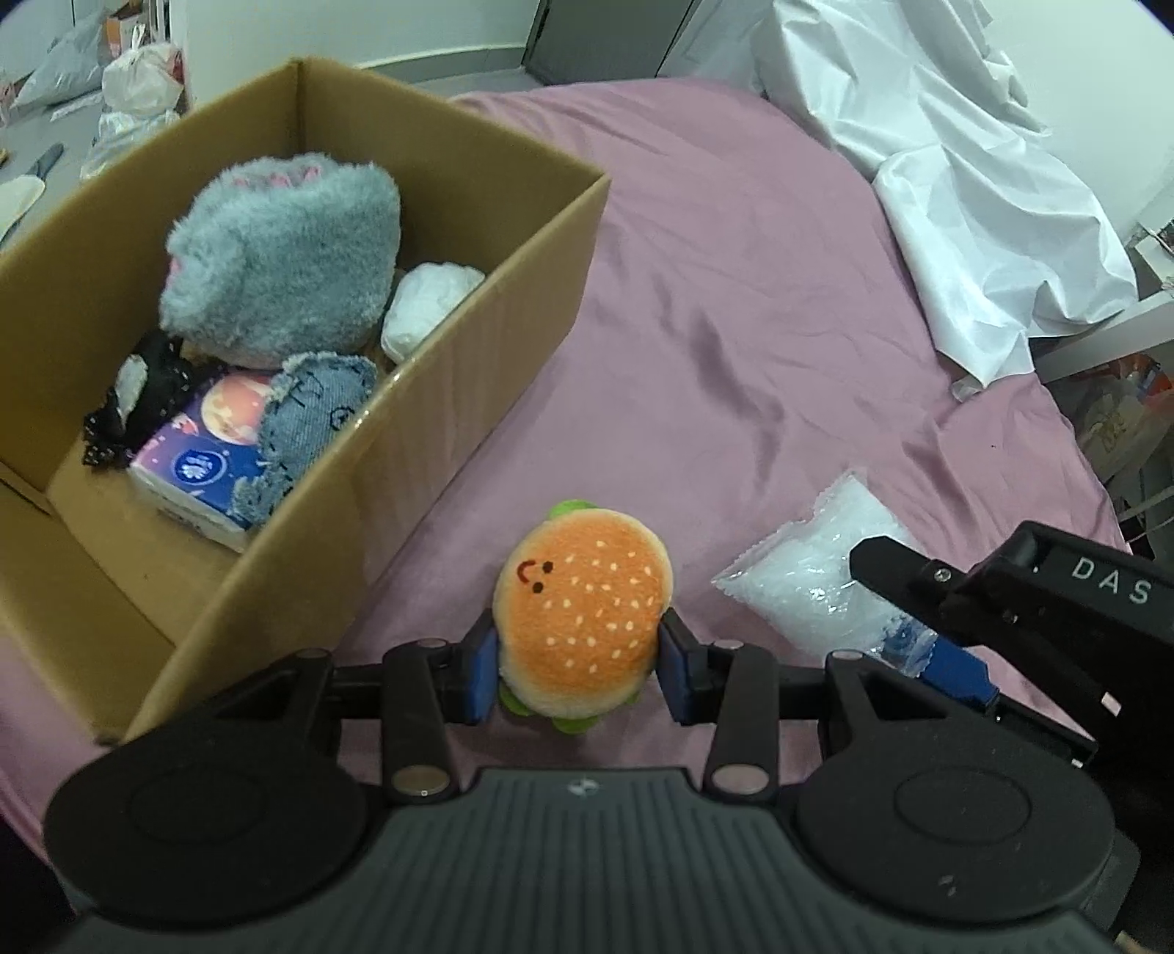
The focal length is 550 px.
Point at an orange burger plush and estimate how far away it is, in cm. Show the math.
Location: (585, 591)
Endpoints: (551, 718), (604, 509)
Size in pixels = √((604 − 551)² + (718 − 509)²) = 216 px
True size ≈ 5.4 cm
Depth = focal length × true size / size in pixels = 550 × 5.4 / 216 = 13.8 cm
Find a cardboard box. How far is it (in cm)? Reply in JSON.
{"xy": [136, 617], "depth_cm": 13.9}
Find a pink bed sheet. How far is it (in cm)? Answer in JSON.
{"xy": [748, 349], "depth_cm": 26.2}
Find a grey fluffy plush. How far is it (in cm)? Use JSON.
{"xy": [283, 253], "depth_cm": 13.9}
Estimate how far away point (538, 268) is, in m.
0.14
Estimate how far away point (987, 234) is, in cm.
43.3
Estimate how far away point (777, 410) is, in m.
0.24
